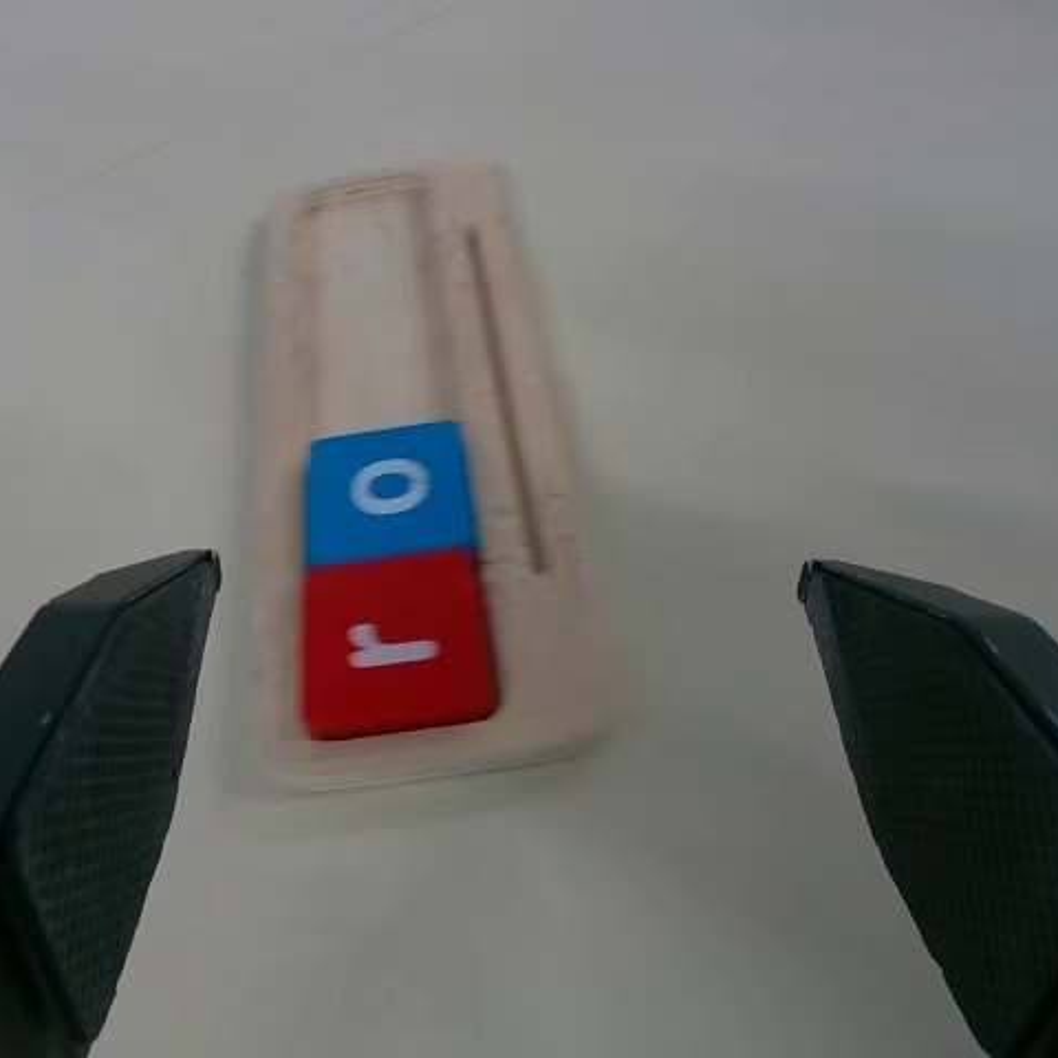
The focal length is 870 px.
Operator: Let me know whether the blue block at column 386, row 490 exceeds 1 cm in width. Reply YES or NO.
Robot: YES
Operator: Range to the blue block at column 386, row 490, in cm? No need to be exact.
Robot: 16
